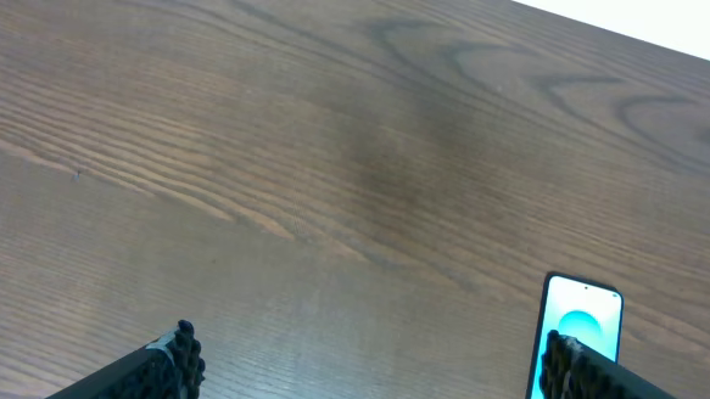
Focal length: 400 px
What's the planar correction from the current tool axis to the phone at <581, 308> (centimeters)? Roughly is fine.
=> right by 19 and down by 17
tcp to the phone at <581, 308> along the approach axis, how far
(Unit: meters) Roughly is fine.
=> 0.23
